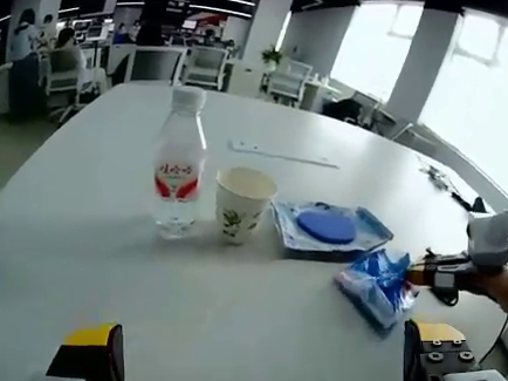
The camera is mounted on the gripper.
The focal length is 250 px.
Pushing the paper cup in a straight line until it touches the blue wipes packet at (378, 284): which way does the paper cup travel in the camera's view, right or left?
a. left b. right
b. right
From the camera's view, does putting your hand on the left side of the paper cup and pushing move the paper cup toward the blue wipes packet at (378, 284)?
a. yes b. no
a. yes
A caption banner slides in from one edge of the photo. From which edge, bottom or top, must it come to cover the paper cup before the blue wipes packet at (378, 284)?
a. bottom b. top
b. top
